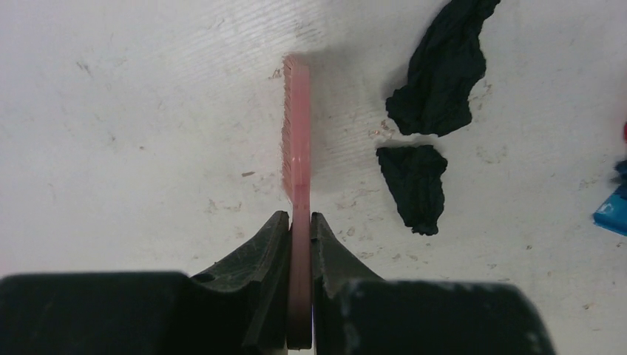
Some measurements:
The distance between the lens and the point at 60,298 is 3.4 centimeters.
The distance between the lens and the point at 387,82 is 24.2 centimeters.
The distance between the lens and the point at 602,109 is 23.7 centimeters.
